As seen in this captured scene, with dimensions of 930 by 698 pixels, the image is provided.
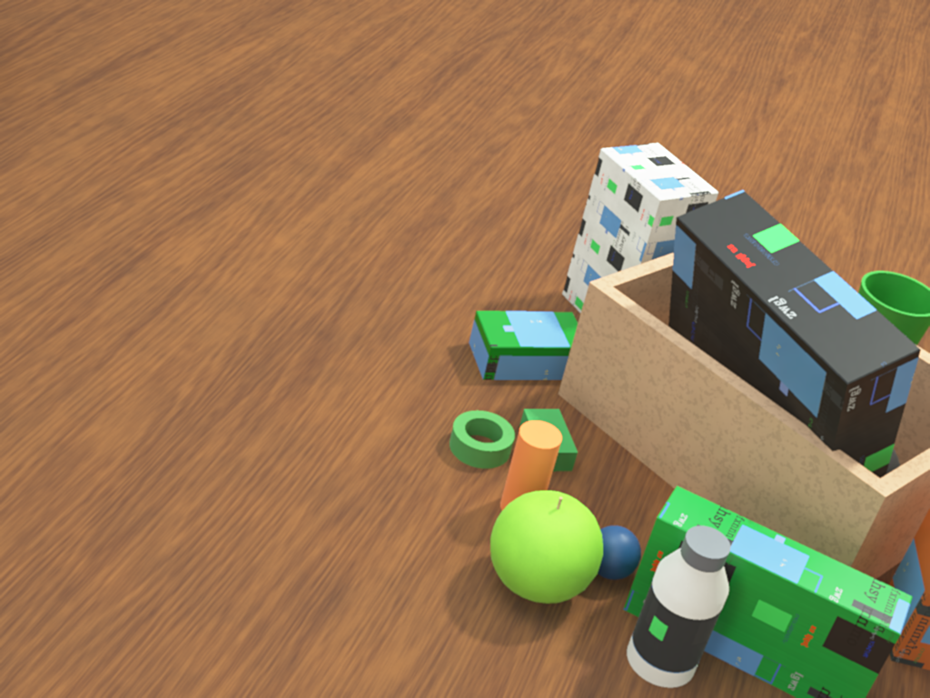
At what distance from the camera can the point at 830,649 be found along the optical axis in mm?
853

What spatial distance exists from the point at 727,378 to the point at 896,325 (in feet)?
0.858

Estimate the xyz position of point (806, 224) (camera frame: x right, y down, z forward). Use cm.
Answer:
(40.0, -14.5, 148.4)

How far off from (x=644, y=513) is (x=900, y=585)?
0.656 ft

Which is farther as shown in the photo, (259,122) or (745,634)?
(259,122)

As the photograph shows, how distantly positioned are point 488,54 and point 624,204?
0.649 metres

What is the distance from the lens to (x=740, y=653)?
0.892m

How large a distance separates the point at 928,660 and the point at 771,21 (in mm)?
1369

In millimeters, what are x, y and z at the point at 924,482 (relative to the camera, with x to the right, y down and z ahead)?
(341, 99, 940)

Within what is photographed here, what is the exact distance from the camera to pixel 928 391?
41.64 inches

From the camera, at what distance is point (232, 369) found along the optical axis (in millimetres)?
1072

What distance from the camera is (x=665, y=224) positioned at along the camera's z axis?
1.129 m

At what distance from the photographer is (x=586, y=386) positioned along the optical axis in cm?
109.6

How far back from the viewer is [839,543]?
3.069 feet

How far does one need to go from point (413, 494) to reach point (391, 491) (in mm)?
17

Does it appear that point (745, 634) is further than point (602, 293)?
No

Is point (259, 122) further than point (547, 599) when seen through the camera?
Yes

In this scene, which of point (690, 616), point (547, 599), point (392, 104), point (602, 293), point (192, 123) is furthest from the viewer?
point (392, 104)

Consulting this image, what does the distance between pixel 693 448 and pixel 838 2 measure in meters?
1.441

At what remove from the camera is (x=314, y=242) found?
1260 mm

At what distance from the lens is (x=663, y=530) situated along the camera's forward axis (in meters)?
0.874

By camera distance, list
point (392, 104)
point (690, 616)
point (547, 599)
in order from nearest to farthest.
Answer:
point (690, 616) < point (547, 599) < point (392, 104)

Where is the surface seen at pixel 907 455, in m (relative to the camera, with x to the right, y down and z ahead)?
(0.382, 0.092, 1.090)
